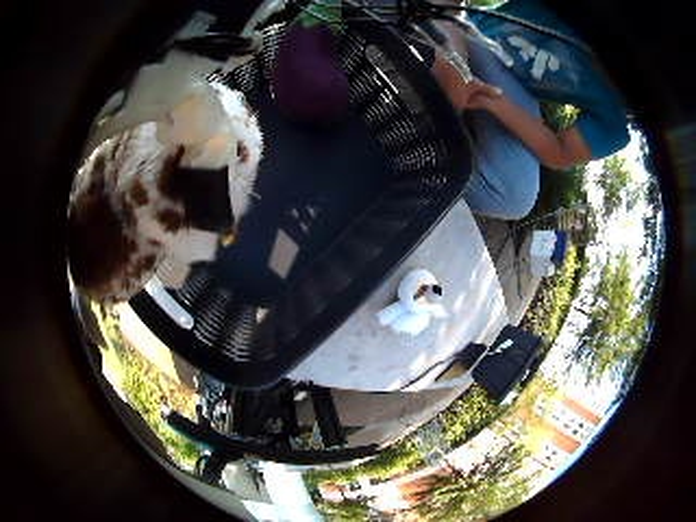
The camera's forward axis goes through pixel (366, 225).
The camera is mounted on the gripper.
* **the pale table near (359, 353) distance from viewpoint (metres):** 0.34
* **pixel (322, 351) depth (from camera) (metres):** 0.30
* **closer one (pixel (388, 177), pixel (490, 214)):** pixel (388, 177)
